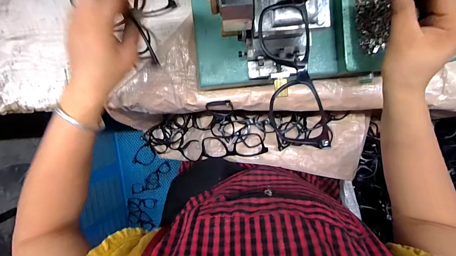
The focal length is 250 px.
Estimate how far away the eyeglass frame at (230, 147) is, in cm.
50.5
